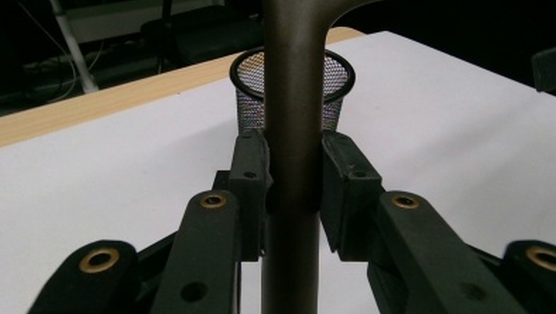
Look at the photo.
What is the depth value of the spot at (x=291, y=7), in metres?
Maybe 0.082 metres.
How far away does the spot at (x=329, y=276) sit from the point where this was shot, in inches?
Looks like 8.3 inches.
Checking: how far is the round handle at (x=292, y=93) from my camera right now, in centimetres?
The camera is 8.5 centimetres from the round handle at (x=292, y=93).
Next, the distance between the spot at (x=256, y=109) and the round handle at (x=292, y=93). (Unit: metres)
Around 0.125 metres, point to point.
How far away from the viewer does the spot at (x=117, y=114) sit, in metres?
Estimated at 0.338 metres.
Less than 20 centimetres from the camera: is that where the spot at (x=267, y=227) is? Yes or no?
yes
